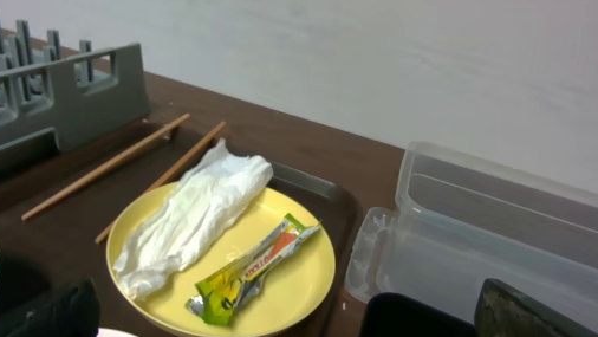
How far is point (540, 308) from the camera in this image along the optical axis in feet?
0.247

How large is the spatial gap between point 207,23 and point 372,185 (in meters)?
0.367

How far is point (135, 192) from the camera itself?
37.6cm

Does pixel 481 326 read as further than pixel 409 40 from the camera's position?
No

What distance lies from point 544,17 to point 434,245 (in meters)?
0.375

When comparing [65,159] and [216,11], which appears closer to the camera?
[65,159]

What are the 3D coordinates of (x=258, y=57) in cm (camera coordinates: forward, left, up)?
(60.8, 6.5, 17.6)

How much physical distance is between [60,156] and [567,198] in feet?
1.663

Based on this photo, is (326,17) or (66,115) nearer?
(66,115)

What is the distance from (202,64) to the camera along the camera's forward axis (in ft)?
2.099

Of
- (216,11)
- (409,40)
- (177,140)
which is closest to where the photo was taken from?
(177,140)

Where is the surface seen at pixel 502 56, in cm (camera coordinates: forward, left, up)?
(51.4, -26.7, 14.7)

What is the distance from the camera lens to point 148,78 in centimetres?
64.8

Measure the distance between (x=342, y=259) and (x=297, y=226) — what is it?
0.168 ft

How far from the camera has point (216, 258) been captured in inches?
12.73

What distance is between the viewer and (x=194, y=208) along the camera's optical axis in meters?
0.341

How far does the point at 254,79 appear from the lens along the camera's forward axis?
625 millimetres

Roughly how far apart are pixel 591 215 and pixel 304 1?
431mm

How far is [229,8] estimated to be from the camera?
1.928 ft

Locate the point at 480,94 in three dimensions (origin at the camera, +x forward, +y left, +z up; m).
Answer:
(0.541, -0.251, 0.103)

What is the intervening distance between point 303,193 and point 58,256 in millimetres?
247

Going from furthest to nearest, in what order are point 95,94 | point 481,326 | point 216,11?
point 216,11
point 95,94
point 481,326

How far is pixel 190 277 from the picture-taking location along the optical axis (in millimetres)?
300
